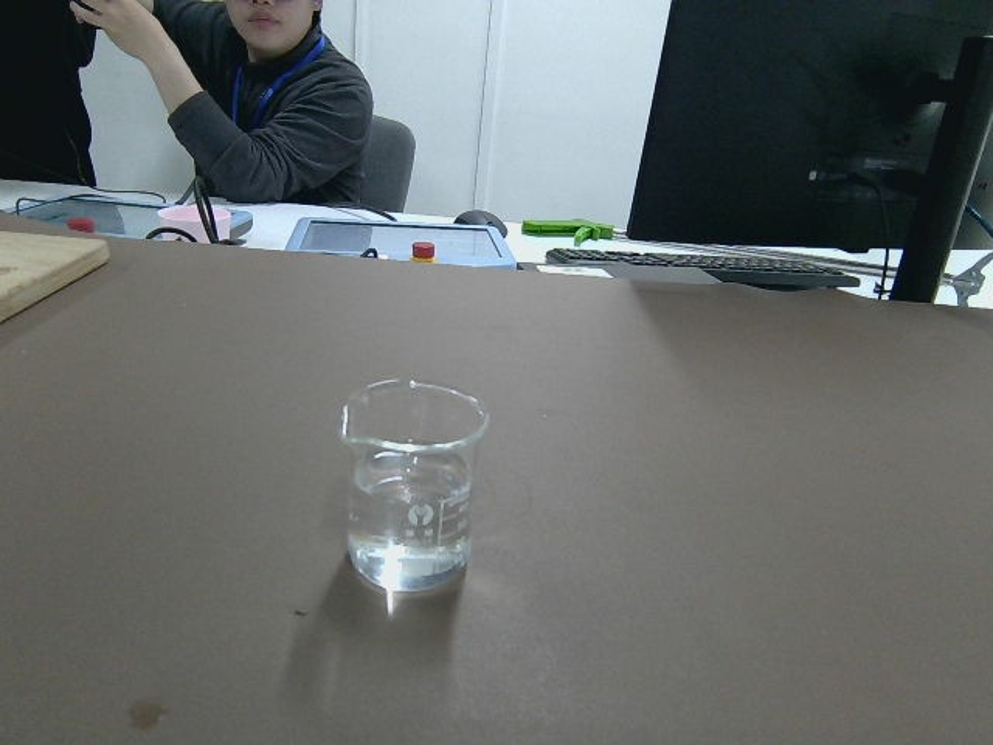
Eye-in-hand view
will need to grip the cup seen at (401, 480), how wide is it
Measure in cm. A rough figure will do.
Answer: 4 cm
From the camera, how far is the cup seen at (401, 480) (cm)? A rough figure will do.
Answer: 23 cm
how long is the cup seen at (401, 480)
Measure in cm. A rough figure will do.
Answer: 7 cm
